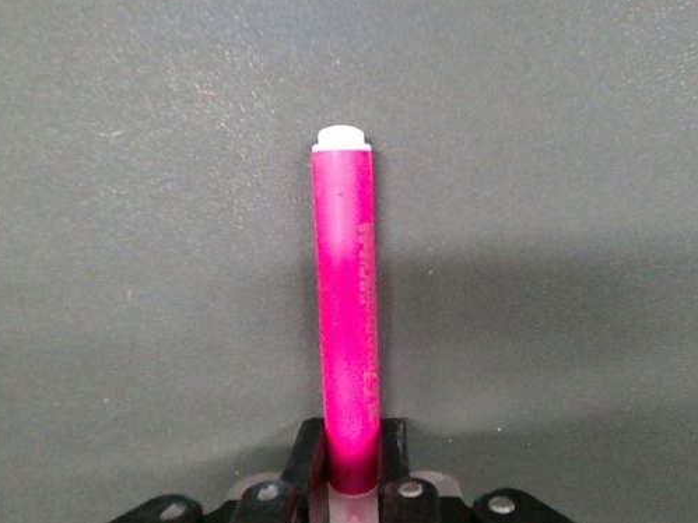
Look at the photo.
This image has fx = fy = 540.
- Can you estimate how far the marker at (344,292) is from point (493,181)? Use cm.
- 5.1 cm
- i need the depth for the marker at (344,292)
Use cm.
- 13.5 cm
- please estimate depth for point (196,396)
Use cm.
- 15.7 cm
